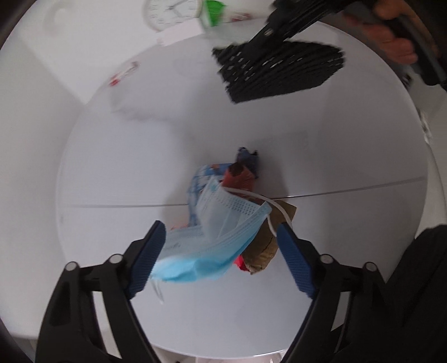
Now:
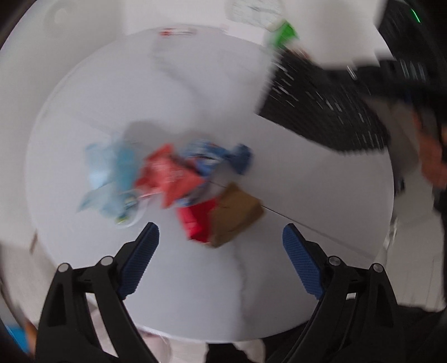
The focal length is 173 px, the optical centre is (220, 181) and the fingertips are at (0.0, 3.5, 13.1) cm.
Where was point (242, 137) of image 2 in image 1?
[237, 134]
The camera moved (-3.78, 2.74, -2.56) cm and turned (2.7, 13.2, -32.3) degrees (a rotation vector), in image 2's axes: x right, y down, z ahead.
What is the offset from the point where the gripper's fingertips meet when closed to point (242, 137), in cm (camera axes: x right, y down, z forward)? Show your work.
Same point in image 1: (237, 134)
Lens distortion: small
Corrected for the turn = (237, 134) rotated by (-2.7, -13.2, 32.3) degrees = (219, 148)
Parallax in x = 219 - 242 = -23 px
Pixels from centre = 219 - 220 = -1 px
Depth = (focal length · move right - pixels from centre · move ahead) / parallax = (173 · (-3.78) - (-1) · (-2.56)) / (-23) = (-653.94 - 2.56) / (-23) = -656.5 / (-23) = 28.5 cm
Right of the camera ≈ 3.7 cm
Down from the camera ≈ -7.5 cm
Offset = (right, down, depth) - fingertips = (3.7, -7.5, 28.5) - (0.0, 3.5, 13.1) = (3.7, -11.0, 15.4) cm
Is that point where the fingertips would close? no
